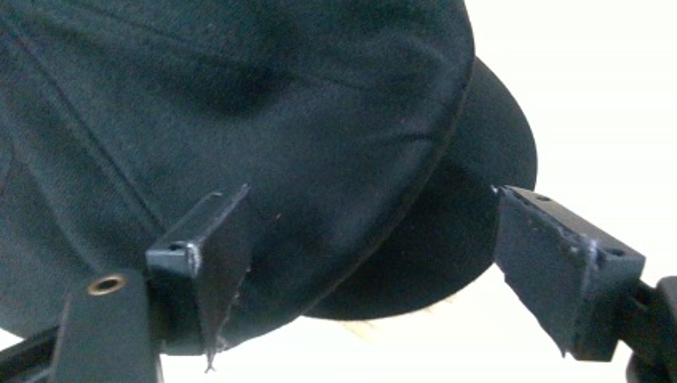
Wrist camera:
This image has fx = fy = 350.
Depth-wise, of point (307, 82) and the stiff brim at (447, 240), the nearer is point (307, 82).
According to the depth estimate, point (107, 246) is 14.4 centimeters from the camera.
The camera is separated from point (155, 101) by 14.5 centimeters.
